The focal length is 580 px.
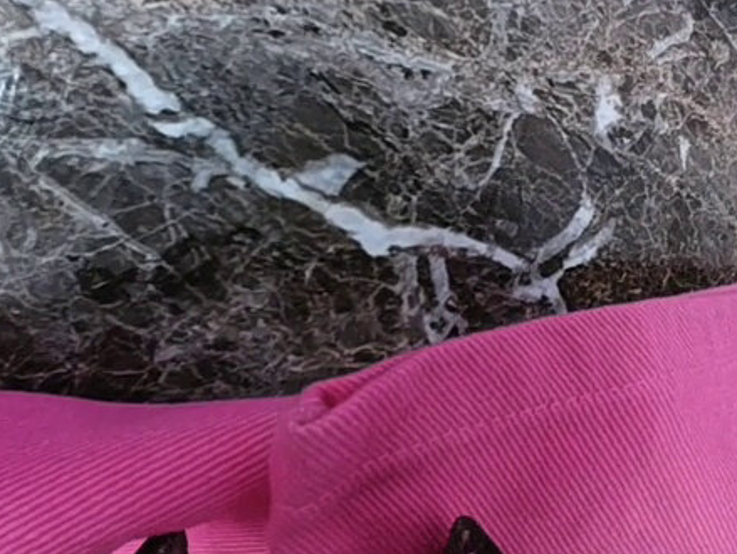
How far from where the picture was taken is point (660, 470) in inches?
4.21

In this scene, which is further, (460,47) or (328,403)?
(460,47)

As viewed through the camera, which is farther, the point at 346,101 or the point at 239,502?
the point at 346,101

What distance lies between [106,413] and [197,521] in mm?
26

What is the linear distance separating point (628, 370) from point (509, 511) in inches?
1.47

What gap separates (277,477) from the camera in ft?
0.286

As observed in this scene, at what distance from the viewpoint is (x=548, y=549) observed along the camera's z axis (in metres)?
0.099

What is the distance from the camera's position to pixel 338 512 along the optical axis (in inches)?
3.50

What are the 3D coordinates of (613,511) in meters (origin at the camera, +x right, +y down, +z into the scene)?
(0.050, 0.047, 0.103)

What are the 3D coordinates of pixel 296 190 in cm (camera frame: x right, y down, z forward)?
(-1.5, -1.8, 11.8)

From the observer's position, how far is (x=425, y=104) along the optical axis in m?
0.122

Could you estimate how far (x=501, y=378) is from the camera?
102mm

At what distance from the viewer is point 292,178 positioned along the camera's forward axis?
0.385 ft

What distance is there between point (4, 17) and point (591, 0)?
5.50 inches

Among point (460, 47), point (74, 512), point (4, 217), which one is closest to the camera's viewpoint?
point (74, 512)

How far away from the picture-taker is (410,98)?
12.1 centimetres

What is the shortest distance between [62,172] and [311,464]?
0.247 feet
